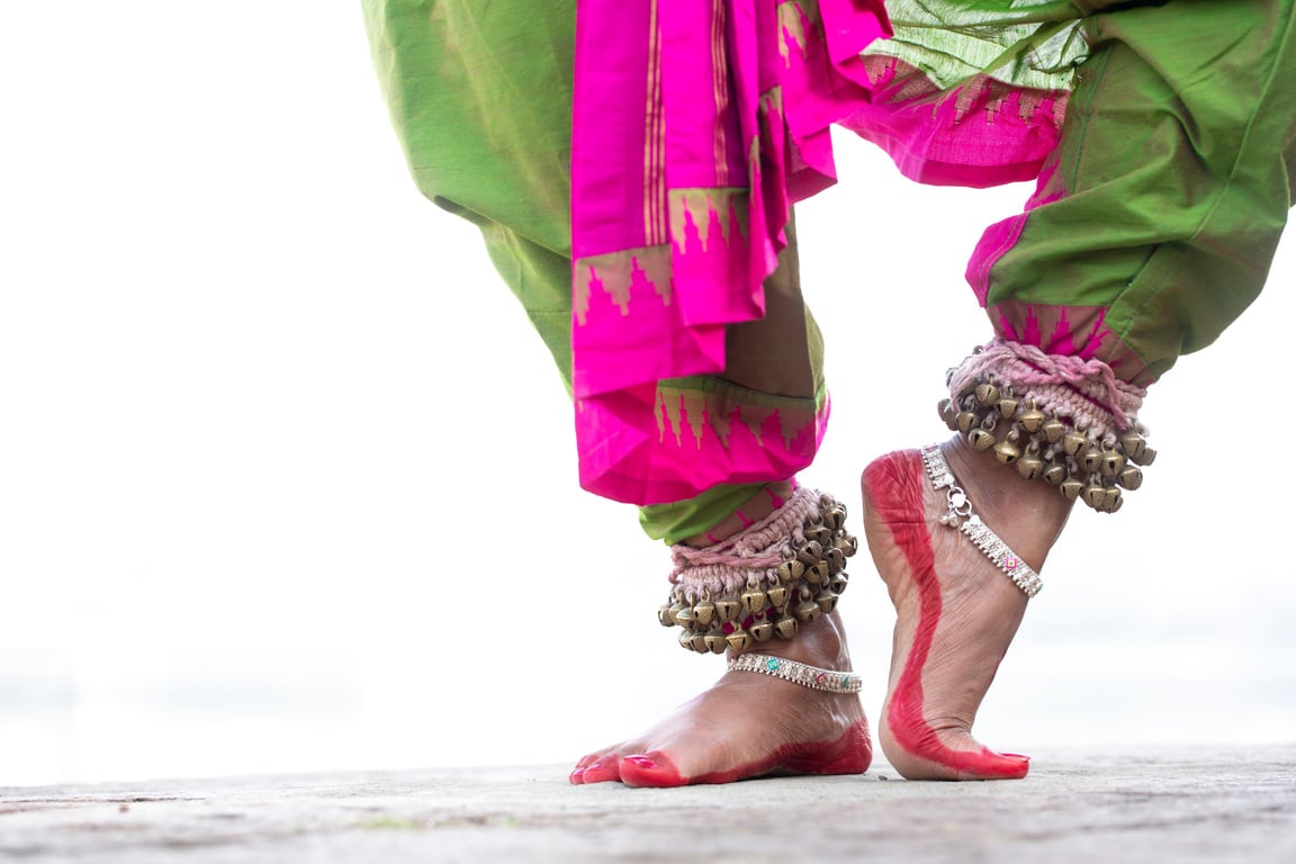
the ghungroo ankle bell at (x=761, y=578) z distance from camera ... 125.5 centimetres
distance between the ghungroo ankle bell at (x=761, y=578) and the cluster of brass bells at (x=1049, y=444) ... 21.0 centimetres
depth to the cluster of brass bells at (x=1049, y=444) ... 119.3 centimetres
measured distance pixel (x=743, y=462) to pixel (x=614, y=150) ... 23.0 centimetres
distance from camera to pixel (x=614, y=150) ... 109.0 centimetres
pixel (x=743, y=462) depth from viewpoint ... 120.1 centimetres
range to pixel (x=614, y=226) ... 108.9 centimetres
